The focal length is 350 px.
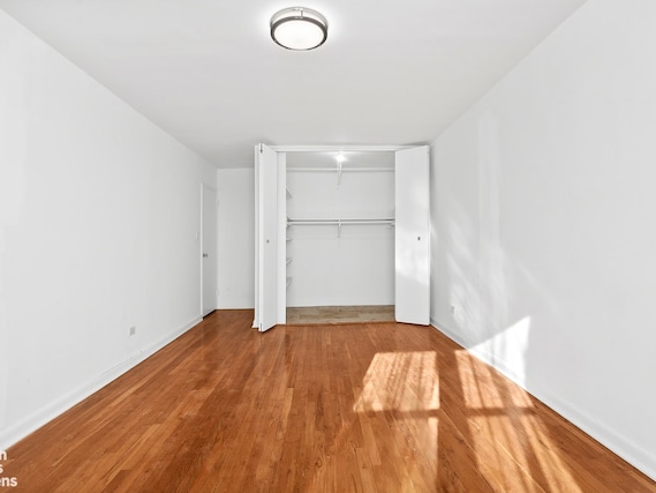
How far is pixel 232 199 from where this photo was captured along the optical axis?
6118 mm

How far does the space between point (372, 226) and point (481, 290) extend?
3.11 metres

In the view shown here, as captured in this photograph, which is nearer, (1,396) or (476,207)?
(1,396)

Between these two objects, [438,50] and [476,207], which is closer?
[438,50]

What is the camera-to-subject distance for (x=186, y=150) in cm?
474

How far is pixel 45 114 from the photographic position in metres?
2.31

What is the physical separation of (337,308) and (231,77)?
4.02 meters

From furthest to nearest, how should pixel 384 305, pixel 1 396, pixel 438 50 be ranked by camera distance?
1. pixel 384 305
2. pixel 438 50
3. pixel 1 396

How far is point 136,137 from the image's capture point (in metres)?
3.46

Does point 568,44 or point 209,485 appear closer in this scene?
point 209,485

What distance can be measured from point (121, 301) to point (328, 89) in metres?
2.60

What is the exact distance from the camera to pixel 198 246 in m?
5.15

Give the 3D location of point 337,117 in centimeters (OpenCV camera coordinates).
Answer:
(10, -135, 368)

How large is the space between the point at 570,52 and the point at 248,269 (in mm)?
5118

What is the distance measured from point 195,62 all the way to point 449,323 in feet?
11.9

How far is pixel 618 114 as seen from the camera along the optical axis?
70.3 inches

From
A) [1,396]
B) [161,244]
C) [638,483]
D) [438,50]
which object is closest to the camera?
[638,483]

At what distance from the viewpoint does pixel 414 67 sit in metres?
2.65

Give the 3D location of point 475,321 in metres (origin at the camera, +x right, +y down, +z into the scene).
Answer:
(1.44, 0.73, 3.40)

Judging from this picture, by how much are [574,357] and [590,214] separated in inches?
33.5

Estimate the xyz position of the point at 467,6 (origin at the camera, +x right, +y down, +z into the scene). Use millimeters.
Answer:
(785, -1347, 1960)

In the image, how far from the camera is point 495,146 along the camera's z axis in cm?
303

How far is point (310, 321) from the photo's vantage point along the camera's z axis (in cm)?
502
